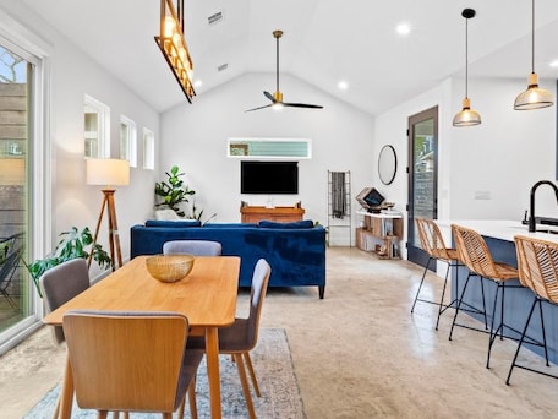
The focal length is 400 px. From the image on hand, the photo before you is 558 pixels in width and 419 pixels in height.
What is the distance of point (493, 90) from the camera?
5.27 m

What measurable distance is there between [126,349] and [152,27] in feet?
12.6

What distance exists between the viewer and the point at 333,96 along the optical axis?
8101 millimetres

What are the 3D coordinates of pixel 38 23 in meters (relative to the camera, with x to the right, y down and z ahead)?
(-1.91, -1.47, 3.01)

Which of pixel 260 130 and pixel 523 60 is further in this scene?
pixel 260 130

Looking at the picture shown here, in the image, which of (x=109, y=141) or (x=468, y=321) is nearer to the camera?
(x=468, y=321)

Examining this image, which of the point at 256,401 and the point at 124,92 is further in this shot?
the point at 124,92

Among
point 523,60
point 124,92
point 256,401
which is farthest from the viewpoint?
point 124,92

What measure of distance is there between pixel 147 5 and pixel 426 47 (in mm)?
3143

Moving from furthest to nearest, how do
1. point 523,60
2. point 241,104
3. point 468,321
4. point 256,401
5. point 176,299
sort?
1. point 241,104
2. point 523,60
3. point 468,321
4. point 256,401
5. point 176,299

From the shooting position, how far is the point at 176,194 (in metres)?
7.45

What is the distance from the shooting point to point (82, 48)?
387cm

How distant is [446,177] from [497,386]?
3296mm

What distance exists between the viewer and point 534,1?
3518 millimetres

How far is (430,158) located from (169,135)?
4.78m

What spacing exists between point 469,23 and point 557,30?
29.2 inches

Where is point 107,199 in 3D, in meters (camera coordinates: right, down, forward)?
(-1.78, -0.11, 4.03)

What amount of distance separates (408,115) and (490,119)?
1549 mm

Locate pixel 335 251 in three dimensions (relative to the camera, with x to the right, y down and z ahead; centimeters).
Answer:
(101, 76, 741)

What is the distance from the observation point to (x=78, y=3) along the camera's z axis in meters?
3.12

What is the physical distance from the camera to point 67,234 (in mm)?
3420

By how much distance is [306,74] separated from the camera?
298 inches

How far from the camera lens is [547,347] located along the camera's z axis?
115 inches
